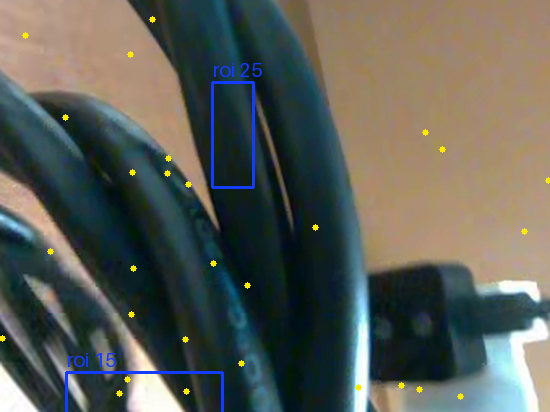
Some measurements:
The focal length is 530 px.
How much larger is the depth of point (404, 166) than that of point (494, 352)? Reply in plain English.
My estimate is 62.2 cm.
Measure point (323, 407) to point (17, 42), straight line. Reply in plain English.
About 33.1 cm apart.
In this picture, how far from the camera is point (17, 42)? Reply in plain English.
Roughly 32.4 cm.
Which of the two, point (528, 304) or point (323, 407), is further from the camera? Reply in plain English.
It would be point (528, 304).
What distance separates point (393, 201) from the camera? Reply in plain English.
Somewhere near 82.1 cm.
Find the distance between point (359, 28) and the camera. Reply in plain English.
Estimated at 82.8 cm.
